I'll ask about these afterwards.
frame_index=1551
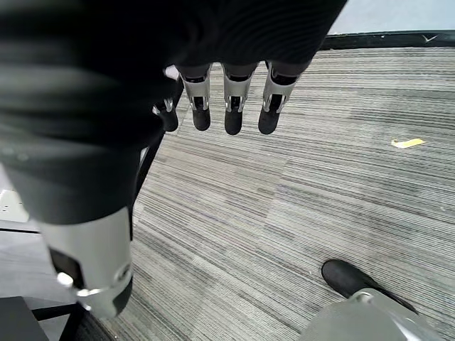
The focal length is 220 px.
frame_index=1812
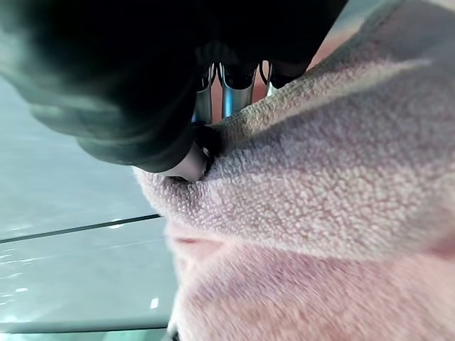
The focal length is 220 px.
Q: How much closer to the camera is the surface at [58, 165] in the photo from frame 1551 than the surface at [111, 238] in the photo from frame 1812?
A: 270 mm
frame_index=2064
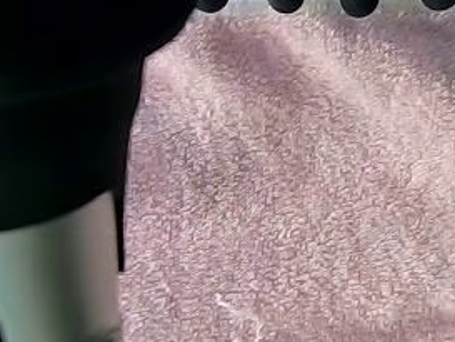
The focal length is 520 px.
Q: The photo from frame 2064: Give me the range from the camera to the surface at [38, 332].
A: around 74 mm
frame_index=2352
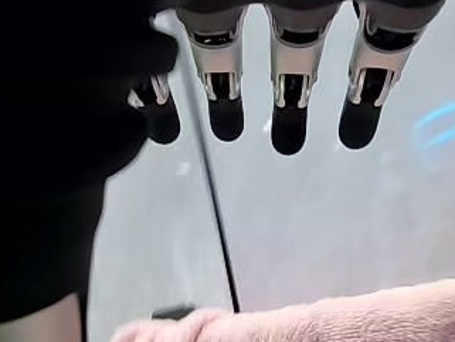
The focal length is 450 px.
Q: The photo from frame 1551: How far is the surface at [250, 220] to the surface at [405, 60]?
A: around 575 mm
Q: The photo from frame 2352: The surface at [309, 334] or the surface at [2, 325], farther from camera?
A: the surface at [309, 334]
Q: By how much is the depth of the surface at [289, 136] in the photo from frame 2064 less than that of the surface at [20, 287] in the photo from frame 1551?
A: 452 mm
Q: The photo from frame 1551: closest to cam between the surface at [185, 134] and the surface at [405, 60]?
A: the surface at [405, 60]
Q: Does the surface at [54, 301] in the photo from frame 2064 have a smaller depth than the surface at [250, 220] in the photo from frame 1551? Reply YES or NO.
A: YES
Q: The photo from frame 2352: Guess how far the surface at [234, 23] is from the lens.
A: around 125 mm
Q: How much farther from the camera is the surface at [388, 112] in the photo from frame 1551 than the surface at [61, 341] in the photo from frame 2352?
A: 481 mm
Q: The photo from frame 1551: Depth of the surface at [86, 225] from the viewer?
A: around 62 mm
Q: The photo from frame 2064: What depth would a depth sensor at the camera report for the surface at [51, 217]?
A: around 65 mm
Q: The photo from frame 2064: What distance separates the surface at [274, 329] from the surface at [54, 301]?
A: around 143 mm
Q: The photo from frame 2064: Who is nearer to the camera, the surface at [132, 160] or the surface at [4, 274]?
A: the surface at [4, 274]
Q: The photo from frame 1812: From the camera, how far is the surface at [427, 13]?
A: around 107 mm
